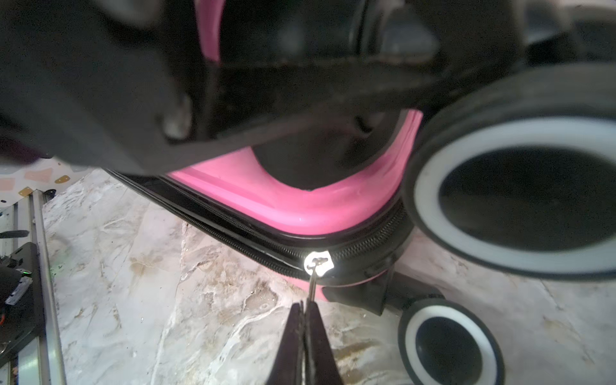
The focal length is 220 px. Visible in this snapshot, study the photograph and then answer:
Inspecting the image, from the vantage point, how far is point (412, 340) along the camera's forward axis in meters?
0.148

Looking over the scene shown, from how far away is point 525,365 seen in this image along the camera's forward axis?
154mm

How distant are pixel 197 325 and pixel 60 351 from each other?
0.170 m

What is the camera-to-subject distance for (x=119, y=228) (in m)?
0.352

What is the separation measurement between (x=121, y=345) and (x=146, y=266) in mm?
85

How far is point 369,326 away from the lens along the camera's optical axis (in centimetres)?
18.9

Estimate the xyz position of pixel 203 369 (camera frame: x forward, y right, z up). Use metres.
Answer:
(0.200, -0.093, -0.154)

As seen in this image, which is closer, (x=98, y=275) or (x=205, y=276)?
(x=205, y=276)

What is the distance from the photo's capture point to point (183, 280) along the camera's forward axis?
263 millimetres

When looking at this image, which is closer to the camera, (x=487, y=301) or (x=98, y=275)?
(x=487, y=301)

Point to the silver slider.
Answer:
(318, 263)

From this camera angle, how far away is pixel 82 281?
302 millimetres

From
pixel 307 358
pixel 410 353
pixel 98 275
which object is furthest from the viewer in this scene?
pixel 98 275

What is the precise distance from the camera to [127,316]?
0.825 feet

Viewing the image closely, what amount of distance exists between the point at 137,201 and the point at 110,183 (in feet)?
0.417

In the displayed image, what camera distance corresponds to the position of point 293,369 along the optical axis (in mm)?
62

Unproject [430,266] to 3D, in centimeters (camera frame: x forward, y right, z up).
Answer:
(20.8, 12.3, -6.7)

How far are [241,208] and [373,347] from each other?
0.516 ft
